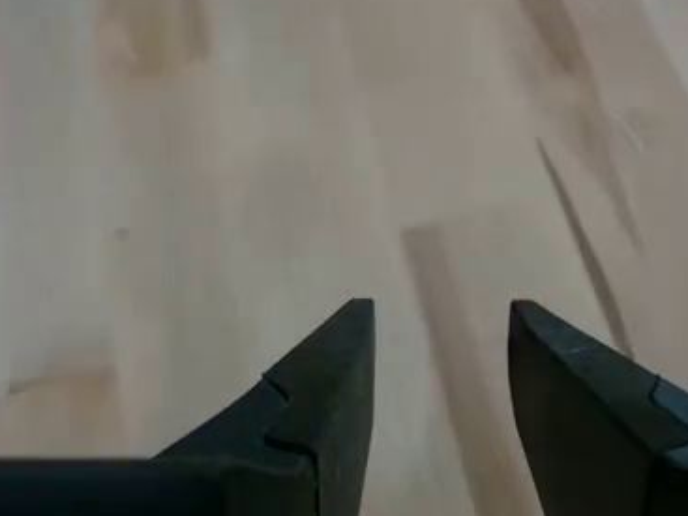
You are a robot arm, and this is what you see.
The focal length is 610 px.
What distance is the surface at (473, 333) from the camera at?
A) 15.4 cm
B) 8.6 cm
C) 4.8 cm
A
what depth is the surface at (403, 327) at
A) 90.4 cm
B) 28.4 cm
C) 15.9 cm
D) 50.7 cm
C
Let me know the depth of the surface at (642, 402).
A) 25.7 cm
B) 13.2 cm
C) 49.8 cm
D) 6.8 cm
D
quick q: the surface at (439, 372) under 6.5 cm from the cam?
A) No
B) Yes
A
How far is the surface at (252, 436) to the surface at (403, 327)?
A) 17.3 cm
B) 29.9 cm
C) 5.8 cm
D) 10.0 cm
D
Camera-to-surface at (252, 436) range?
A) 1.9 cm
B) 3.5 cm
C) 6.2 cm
C
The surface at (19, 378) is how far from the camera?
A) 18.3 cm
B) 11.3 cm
A
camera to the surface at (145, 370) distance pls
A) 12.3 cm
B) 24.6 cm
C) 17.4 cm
C
